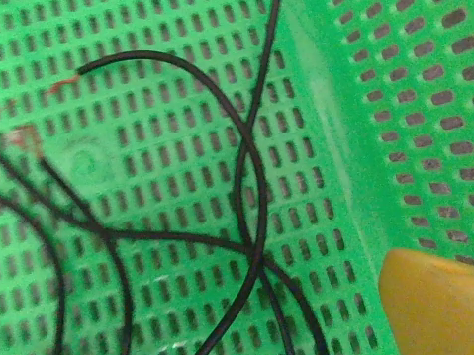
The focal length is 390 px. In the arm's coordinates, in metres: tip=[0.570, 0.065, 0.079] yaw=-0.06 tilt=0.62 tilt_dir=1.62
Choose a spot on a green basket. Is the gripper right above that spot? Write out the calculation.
Green basket: at (377, 129)
Going straight down, the gripper lands at: (197, 243)
Gap right in the picture ≈ 0.061 m
Gap up in the picture ≈ 0.038 m
Picture right, in the arm's axes = (cos(yaw), sin(yaw)) = (cos(-0.06), sin(-0.06)) = (0.998, -0.060)
Picture up, in the arm's axes = (-sin(yaw), cos(yaw)) = (0.060, 0.998)
Move = gap right * picture right + gap up * picture up = 0.061 * (0.998, -0.060) + 0.038 * (0.060, 0.998) = (0.063, 0.034) m
Goal = tip + move = (0.570, 0.065) + (0.063, 0.034) = (0.633, 0.099) m
Length of the move = sqrt(0.063^2 + 0.034^2) = 0.072 m
Lined up (within 0.02 m)? 0.072 >= 0.02, so no
